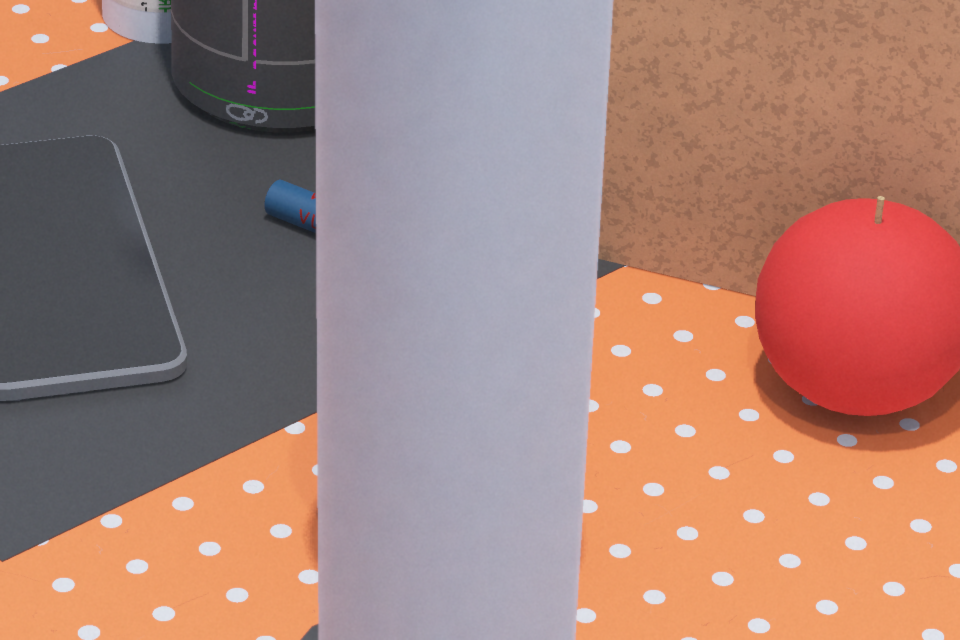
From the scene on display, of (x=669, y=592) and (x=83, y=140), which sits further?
(x=83, y=140)

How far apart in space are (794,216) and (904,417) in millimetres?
88

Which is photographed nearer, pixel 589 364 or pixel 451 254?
pixel 451 254

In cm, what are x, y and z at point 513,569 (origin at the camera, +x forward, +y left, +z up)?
(71.1, -0.7, -5.3)

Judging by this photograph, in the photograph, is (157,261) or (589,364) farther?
(157,261)

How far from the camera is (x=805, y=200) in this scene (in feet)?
4.048

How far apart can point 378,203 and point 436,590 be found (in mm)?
99

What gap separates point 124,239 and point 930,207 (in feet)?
0.991

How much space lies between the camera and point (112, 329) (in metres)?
1.215

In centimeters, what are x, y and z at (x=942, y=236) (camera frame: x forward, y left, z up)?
(118.4, -16.4, 3.0)

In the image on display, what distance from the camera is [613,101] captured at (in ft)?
4.064

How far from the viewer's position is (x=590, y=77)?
647 millimetres

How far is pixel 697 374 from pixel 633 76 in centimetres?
11.2

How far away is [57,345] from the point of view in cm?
120.5

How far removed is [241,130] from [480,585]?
2.143 feet

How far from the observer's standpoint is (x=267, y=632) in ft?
3.600

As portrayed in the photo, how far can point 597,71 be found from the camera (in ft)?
2.128

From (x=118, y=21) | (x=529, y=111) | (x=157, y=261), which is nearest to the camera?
(x=529, y=111)

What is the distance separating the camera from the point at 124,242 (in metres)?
1.260

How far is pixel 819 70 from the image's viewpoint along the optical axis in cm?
120.1

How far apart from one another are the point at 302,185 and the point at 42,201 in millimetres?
103

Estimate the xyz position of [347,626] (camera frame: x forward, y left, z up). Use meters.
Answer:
(0.731, 0.029, -0.067)

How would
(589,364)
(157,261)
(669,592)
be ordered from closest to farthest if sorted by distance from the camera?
(589,364), (669,592), (157,261)
